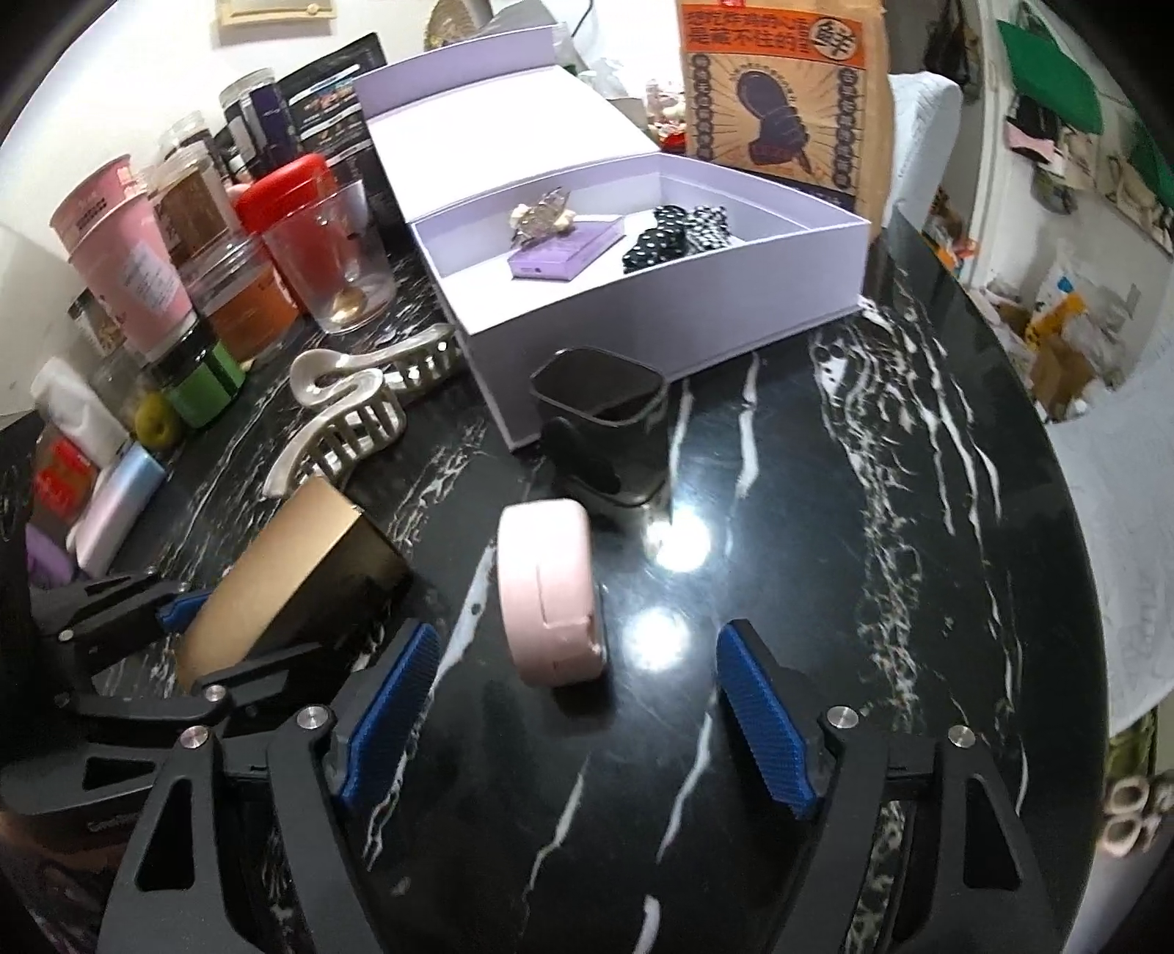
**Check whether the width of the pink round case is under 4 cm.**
Yep

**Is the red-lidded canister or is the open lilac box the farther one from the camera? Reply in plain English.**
Farther: the red-lidded canister

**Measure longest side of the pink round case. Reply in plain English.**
Approximately 4.7 cm.

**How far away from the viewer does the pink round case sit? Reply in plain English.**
Maybe 9.7 cm.

